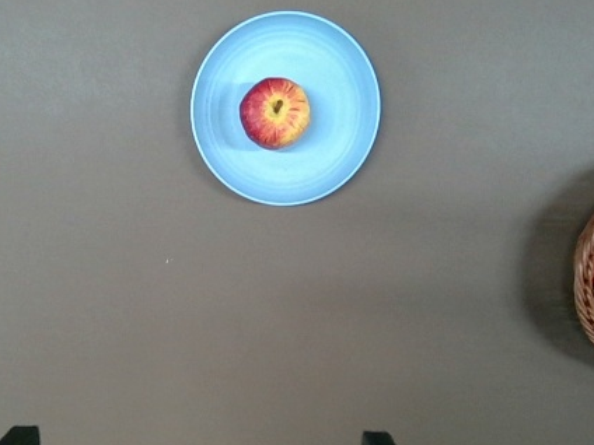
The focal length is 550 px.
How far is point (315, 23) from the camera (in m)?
0.56
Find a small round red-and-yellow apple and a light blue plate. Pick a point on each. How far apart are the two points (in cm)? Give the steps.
Small round red-and-yellow apple: pixel (276, 104), depth ≈ 53.2 cm
Light blue plate: pixel (301, 48), depth ≈ 57.1 cm
Gap across the image ≈ 7.7 cm
Depth gap = 57.1 - 53.2 = 3.9 cm
Straight-line distance = √(gap across the image² + depth gap²) = √(7.7² + 3.9²) = 8.6 cm
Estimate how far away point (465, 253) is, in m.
0.63
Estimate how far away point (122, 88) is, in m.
0.60
